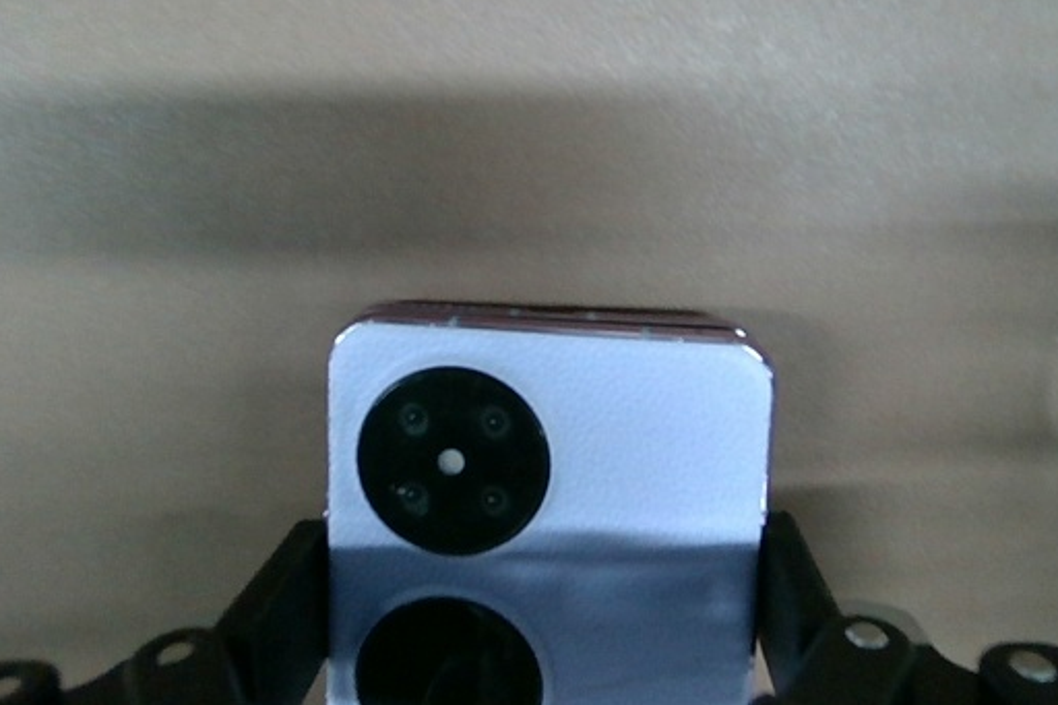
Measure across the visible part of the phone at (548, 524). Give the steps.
Real size ≈ 7.0 cm
Endpoints: (329, 521), (761, 527)
Size in pixels = √((761 - 329)² + (527 - 521)²) = 432 px
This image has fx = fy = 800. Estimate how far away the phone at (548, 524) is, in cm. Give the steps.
Distance from the camera = focal length · real size / size in pixels = 800 · 7.0 / 432 = 13.0 cm
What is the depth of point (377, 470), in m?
0.124
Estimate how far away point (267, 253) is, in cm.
13.9
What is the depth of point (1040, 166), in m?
0.144
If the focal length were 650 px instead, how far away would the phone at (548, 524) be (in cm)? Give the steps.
Distance from the camera = focal length · real size / size in pixels = 650 · 7.0 / 432 = 10.5 cm
